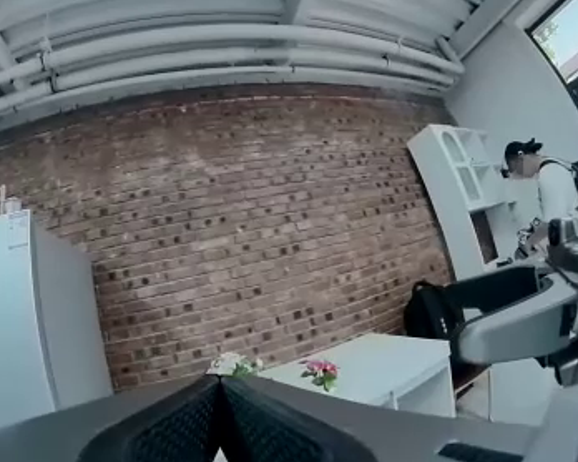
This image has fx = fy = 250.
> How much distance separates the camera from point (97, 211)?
1.166 m
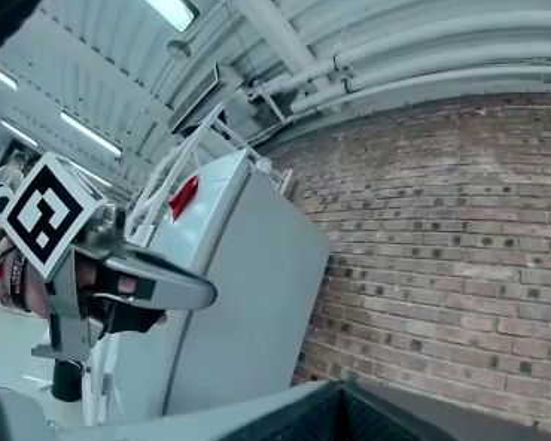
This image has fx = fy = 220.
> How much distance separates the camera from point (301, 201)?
1.507 m
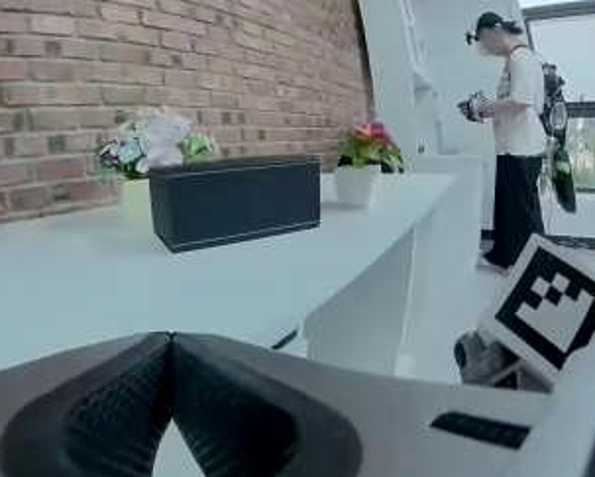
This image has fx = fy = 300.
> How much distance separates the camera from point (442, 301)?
1.949 m
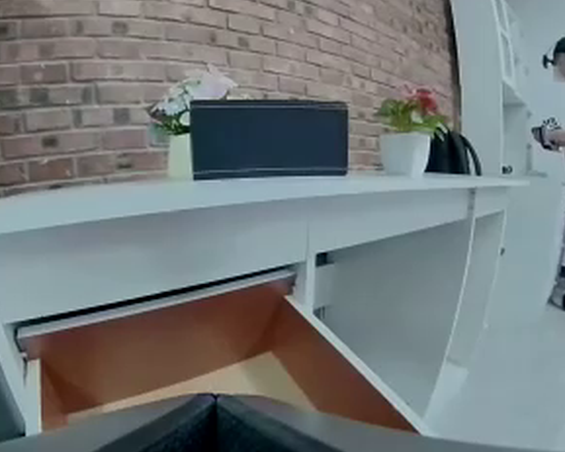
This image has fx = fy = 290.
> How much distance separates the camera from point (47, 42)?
0.558 m
